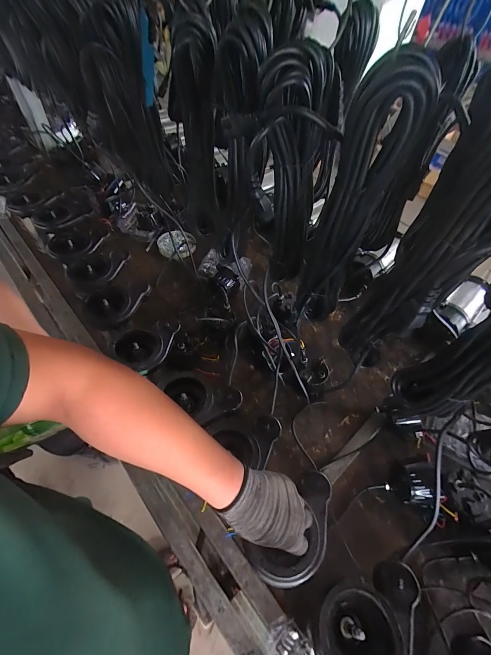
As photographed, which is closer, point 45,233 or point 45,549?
point 45,549

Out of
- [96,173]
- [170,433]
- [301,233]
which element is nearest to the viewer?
[170,433]

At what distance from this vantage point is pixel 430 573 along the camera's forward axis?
1.911ft

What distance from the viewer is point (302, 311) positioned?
19.56 inches

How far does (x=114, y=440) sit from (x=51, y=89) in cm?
96.9

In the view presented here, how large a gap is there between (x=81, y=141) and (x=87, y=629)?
1.80 metres

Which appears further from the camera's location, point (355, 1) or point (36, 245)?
point (36, 245)

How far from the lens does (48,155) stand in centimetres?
142.3

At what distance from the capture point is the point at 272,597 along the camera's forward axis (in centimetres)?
53.8

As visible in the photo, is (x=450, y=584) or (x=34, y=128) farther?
(x=34, y=128)

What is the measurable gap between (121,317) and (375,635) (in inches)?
27.84

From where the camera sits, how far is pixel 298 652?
1.605 feet

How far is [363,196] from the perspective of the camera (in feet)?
1.02

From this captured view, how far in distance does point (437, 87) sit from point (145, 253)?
3.297 feet

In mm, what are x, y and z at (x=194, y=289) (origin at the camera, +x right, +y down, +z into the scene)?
(-176, -130, 1017)

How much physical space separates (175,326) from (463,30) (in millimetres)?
704

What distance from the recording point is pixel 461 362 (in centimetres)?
32.8

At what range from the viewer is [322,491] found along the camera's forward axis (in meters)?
0.49

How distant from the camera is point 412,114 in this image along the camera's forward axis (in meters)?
0.24

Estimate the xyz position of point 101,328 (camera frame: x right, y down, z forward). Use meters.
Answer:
(-0.334, 0.003, 0.688)

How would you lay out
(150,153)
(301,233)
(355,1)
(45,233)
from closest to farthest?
(301,233) → (355,1) → (150,153) → (45,233)

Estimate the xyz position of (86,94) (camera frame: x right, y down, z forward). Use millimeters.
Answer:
(-351, -515, 656)

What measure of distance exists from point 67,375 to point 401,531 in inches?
28.40
